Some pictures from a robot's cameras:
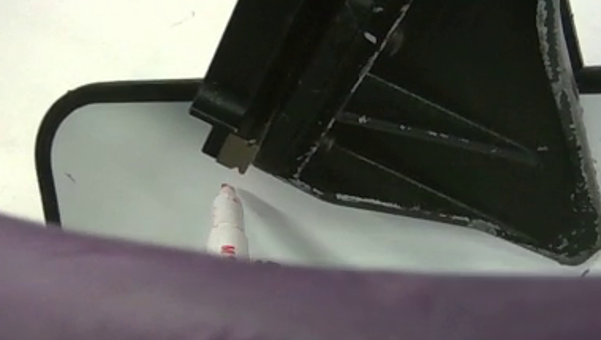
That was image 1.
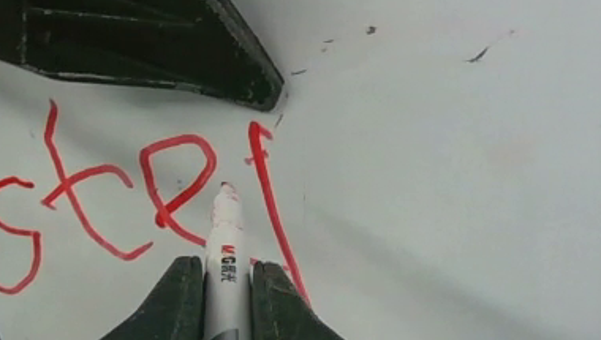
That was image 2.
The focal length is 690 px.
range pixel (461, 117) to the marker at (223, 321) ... 11.2 centimeters
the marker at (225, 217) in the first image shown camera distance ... 16.8 centimeters
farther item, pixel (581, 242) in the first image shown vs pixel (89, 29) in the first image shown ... pixel (89, 29) in the first image shown
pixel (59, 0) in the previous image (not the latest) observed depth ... 55.1 centimeters
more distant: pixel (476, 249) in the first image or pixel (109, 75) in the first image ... pixel (109, 75) in the first image
